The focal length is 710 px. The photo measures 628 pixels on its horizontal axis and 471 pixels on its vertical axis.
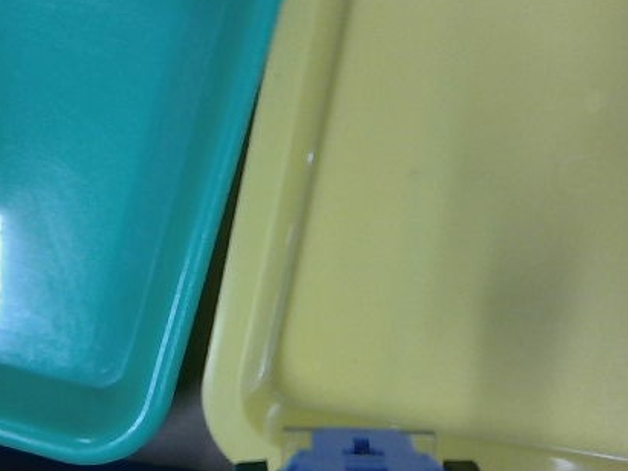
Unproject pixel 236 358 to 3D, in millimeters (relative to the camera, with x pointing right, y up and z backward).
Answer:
(-30, -48, -274)

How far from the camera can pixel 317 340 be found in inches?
10.97

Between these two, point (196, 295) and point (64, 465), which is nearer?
point (196, 295)

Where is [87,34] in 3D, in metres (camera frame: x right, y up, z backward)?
(-0.083, 0.074, -0.261)

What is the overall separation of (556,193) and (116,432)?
0.19 meters

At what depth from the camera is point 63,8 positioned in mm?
260

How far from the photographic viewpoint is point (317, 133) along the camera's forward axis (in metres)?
0.27

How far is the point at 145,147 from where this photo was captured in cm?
26.1

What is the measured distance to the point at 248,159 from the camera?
0.26 meters

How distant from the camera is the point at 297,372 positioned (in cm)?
27.9

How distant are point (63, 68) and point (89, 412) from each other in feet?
0.42

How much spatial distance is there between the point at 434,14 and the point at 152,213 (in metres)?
0.13

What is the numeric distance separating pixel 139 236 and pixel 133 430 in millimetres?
71

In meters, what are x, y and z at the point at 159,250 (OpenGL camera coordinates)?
(-0.058, -0.006, -0.268)

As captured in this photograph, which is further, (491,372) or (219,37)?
(491,372)

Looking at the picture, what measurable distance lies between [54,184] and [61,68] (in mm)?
43

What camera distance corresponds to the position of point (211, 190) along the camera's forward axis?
25.9 centimetres

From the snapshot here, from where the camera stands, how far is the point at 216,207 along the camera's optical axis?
260 millimetres

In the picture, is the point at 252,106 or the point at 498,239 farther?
the point at 498,239

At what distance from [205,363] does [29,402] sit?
0.07m

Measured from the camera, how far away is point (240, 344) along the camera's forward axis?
0.898ft
